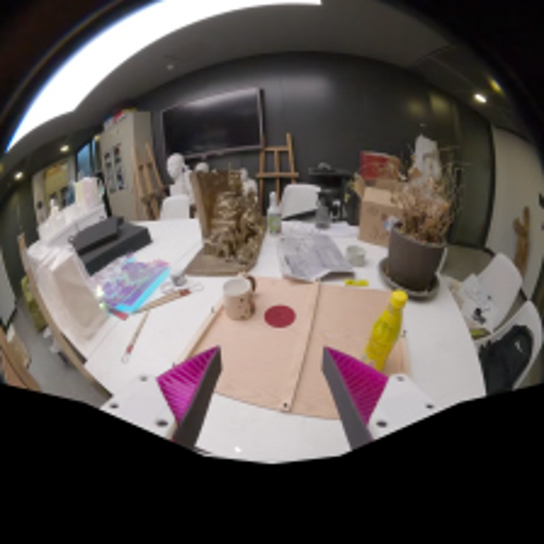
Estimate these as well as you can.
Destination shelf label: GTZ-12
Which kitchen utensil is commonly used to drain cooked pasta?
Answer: A colander.
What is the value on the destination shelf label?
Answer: GTZ-12
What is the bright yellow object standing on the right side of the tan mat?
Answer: The bright yellow object is a bottle.
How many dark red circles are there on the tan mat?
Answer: There is one dark red circle on the mat.
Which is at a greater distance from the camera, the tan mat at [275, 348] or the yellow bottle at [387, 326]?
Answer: the tan mat
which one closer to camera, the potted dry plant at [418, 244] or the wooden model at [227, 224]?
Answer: the potted dry plant
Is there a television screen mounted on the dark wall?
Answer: Yes, there is.
